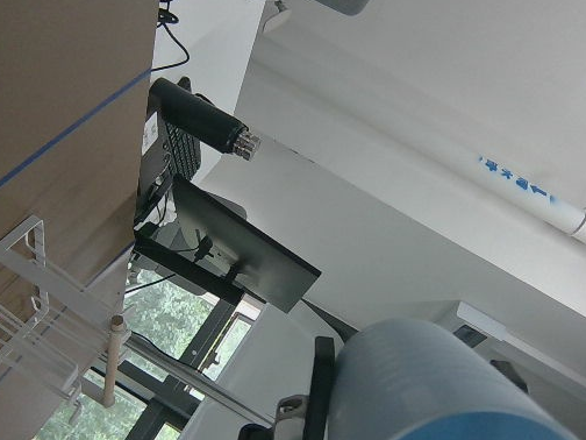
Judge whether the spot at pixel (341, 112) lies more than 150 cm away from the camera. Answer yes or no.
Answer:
Yes.
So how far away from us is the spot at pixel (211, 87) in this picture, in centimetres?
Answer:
132.5 cm.
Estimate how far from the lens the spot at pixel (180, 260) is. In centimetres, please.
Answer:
117.1 cm.
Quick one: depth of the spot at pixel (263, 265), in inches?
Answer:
41.8 in.
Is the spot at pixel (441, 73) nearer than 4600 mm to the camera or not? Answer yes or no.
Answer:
Yes.
